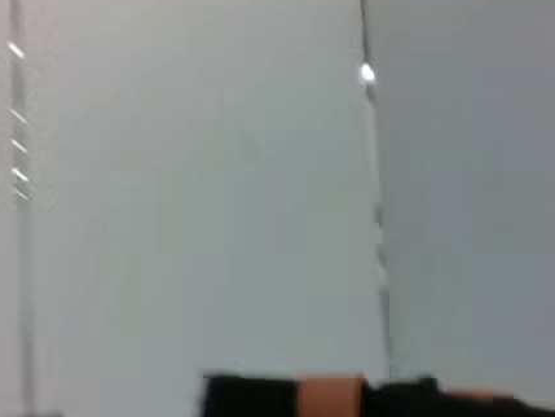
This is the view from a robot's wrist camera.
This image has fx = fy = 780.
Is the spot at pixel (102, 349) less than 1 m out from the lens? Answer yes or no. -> Yes.
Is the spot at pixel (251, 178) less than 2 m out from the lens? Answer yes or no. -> Yes.
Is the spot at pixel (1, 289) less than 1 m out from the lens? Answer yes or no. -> Yes.
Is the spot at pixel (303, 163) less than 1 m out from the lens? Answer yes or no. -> Yes.
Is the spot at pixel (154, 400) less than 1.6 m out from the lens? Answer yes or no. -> Yes.
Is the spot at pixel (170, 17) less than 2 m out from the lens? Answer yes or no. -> Yes.
